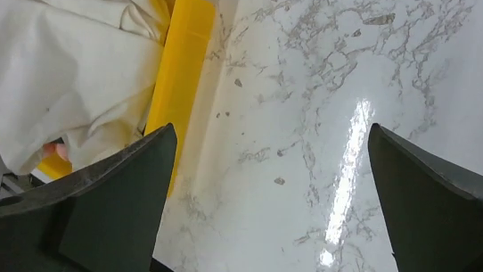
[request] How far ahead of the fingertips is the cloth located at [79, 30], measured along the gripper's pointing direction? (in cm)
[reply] 18.3 cm
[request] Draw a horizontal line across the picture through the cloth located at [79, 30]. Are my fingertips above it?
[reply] No
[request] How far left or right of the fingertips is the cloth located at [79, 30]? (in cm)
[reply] Left: 18.9 cm
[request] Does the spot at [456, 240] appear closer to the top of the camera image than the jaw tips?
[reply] No
